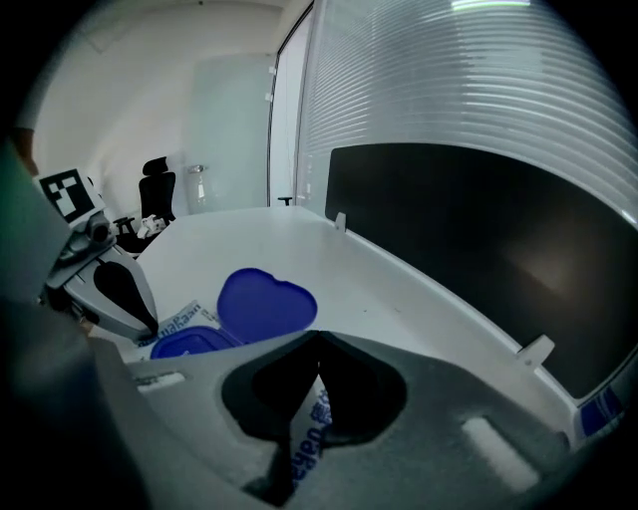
camera to the spot at [234, 208] distance pls
In cm, please. Answer in a sentence. -> The spot at [234, 208] has a depth from the camera of 144.0 centimetres.
Work out how far the spot at [234, 208] is from the spot at [386, 236]. In cm, please. Answer in a sentence. -> The distance from the spot at [234, 208] to the spot at [386, 236] is 161.8 centimetres.
What depth would a depth sensor at the camera report for the spot at [220, 215] (cm)? Answer in a sentence. -> The spot at [220, 215] sits 53.1 centimetres from the camera.
Is the spot at [446, 147] more in the foreground than the spot at [386, 236]? Return a boolean. -> True
If I drew a straight line from the spot at [364, 287] to the spot at [243, 219], how long would it be (cm)? Answer in a sentence. -> The distance separating the spot at [364, 287] and the spot at [243, 219] is roughly 47.2 centimetres.
For this image, is the spot at [243, 219] less than 30 centimetres away from the camera? Return a boolean. -> False
